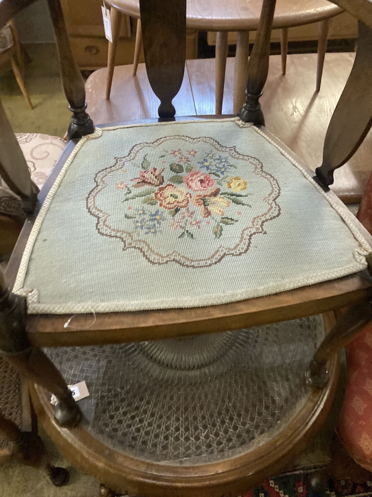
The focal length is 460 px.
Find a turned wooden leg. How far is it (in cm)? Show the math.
Pixel: (113, 47)
Endpoints: (107, 99), (116, 8)
Span in the image = sqrt((116 - 107)^2 + (99 - 8)^2) = 91 px
True span: about 24.6 cm
Distance from the camera = focal length * true span / span in the image = 460 * 24.6 / 91 = 124.4 cm
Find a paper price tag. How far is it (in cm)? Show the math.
Pixel: (76, 392)
Endpoints: (50, 401), (87, 387)
Span in the image = sqrt((87 - 50)^2 + (401 - 387)^2) = 40 px
True span: about 6.8 cm
Distance from the camera = focal length * true span / span in the image = 460 * 6.8 / 40 = 78.2 cm
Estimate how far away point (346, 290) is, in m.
0.606
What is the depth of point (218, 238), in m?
0.635
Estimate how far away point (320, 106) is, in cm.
141.9
